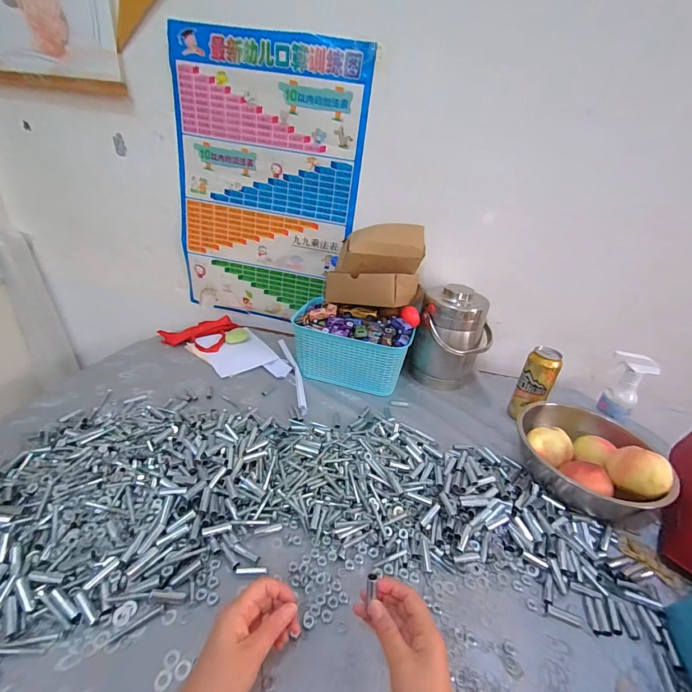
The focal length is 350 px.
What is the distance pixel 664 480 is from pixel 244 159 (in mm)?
1040

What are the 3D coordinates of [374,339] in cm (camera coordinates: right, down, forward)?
(6.2, -1.4, 76.7)

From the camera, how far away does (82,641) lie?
0.38 metres

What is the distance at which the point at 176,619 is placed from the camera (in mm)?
404

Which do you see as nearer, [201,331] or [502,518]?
[502,518]

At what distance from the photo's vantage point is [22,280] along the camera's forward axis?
1152 mm

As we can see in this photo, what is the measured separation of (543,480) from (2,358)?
1551mm

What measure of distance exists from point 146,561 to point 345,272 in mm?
600

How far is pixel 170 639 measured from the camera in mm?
389

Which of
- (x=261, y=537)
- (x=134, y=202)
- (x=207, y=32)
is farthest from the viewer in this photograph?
(x=134, y=202)

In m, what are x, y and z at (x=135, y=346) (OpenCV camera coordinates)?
(-0.536, 0.002, 0.898)

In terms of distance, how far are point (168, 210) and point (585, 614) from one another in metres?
1.37

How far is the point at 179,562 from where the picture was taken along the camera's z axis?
1.464ft

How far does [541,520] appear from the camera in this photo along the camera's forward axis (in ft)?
1.73

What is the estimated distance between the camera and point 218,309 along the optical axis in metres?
1.08

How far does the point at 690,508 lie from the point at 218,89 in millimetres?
1191

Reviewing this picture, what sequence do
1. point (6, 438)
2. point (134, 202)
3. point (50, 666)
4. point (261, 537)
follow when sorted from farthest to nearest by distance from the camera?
point (134, 202), point (6, 438), point (261, 537), point (50, 666)

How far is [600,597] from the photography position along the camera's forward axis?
0.47 m

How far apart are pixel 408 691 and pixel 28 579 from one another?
1.428ft

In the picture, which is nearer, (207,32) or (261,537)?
(261,537)

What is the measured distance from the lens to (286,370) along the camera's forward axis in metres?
0.85

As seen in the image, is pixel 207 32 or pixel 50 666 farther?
pixel 207 32

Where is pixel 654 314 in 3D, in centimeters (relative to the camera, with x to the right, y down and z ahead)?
(85.7, -8.6, 97.6)
